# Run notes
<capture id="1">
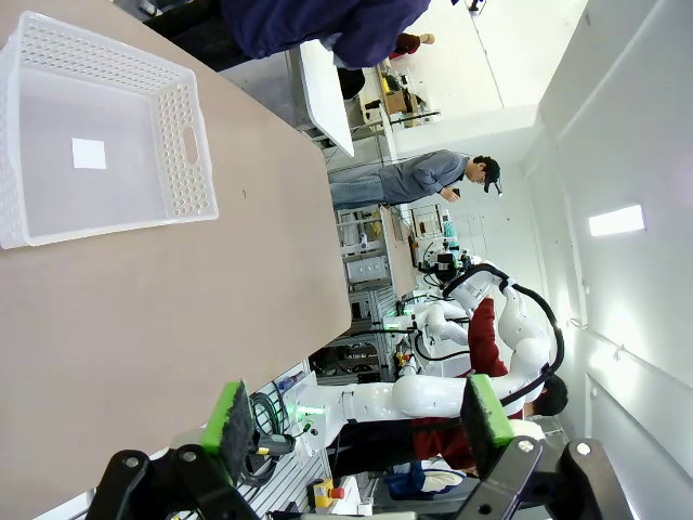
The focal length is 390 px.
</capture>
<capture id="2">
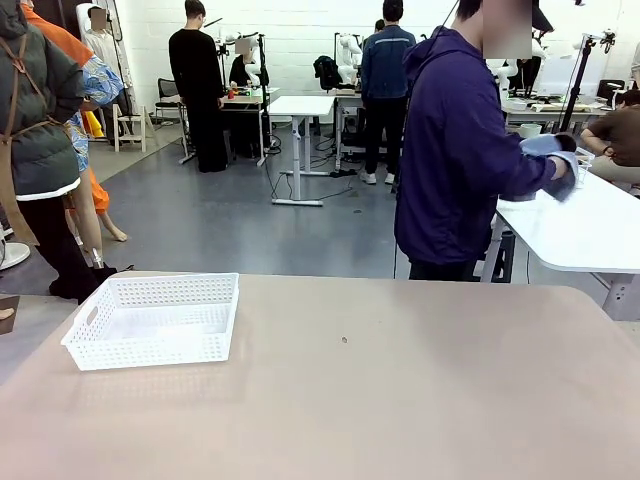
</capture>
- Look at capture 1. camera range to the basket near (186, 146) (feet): 1.7
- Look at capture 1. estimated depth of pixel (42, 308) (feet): 0.9
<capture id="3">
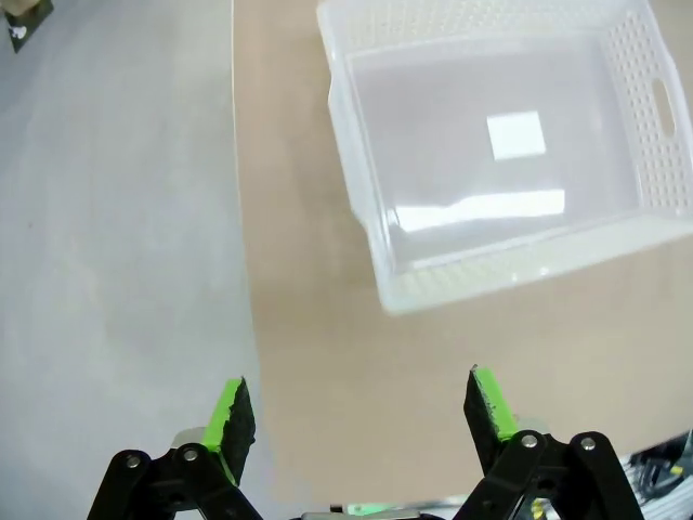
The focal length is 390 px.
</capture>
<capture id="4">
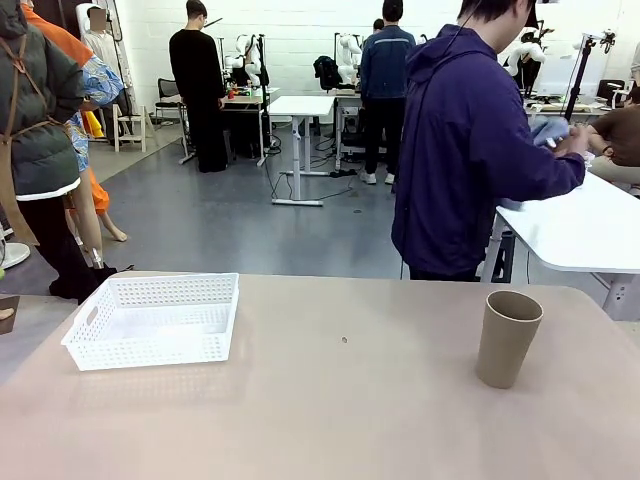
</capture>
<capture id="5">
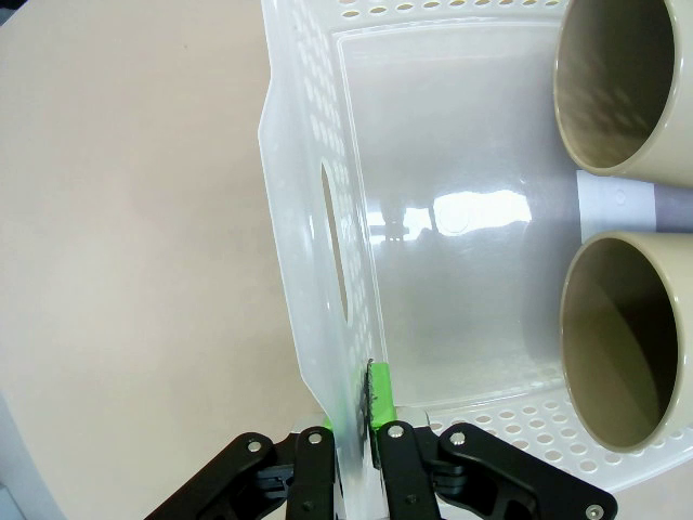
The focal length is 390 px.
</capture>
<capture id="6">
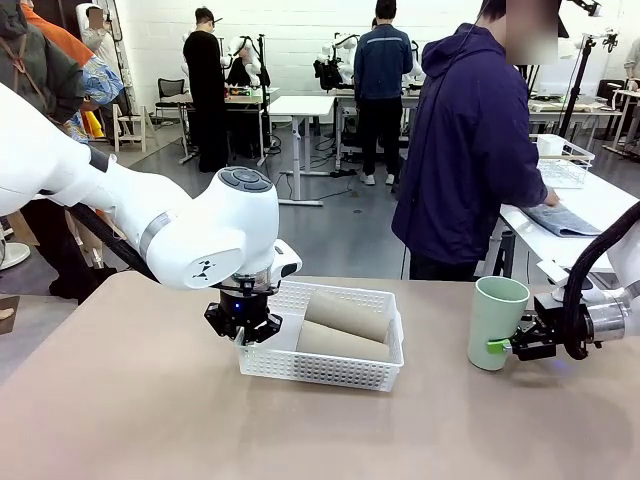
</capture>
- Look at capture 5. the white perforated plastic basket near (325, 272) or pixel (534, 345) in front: white perforated plastic basket near (325, 272)
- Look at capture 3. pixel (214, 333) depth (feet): 3.8
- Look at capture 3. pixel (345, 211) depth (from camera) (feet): 1.0
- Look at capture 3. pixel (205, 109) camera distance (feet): 3.5
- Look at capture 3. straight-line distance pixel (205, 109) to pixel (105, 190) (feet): 1.4
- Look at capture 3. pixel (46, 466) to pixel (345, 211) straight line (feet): 6.8
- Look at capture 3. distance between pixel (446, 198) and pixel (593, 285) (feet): 0.5
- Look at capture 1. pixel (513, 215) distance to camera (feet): 15.1
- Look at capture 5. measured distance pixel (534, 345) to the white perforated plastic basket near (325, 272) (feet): 0.5
